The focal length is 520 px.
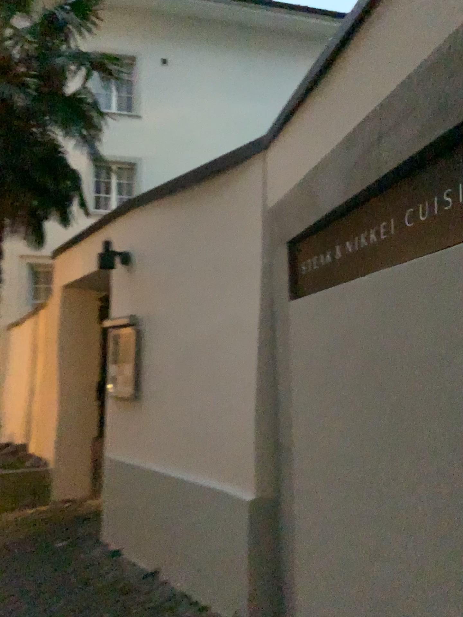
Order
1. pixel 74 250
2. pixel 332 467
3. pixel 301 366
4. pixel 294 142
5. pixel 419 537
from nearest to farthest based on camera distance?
pixel 419 537 → pixel 332 467 → pixel 301 366 → pixel 294 142 → pixel 74 250

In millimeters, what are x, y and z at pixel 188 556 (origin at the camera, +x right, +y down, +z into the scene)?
(-238, 1430, 2898)

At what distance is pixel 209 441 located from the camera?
290cm

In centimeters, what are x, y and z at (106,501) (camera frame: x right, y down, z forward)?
(-91, 146, 377)

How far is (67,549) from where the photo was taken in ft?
12.0

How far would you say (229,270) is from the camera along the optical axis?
9.75 feet

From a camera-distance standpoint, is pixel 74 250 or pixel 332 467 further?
pixel 74 250

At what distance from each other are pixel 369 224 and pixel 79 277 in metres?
3.64

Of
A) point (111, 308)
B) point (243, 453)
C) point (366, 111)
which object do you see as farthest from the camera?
point (111, 308)

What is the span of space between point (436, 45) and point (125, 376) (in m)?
2.90

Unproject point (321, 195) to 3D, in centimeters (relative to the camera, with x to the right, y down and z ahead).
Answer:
(37, -43, 210)

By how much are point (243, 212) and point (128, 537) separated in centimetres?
229

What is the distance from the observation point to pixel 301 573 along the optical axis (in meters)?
2.20

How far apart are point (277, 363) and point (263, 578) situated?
104 cm

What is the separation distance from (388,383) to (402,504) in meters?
0.34

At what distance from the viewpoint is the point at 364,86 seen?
68.1 inches

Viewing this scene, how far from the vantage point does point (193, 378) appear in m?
3.10

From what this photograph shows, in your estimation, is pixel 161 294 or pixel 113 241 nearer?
pixel 161 294

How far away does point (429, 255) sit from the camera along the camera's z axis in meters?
1.39

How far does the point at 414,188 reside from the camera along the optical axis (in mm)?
1532

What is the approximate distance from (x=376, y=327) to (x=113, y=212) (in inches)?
115

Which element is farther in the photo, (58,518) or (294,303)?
(58,518)

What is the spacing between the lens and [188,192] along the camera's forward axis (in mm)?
3363
